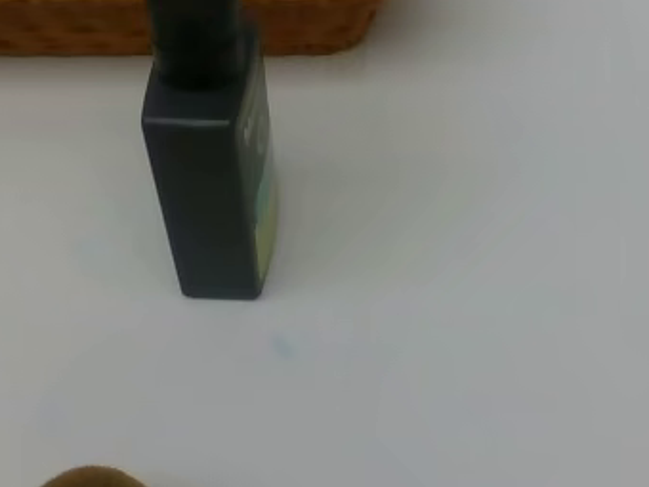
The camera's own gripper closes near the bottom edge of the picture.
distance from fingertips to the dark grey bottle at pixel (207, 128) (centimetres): 26.5
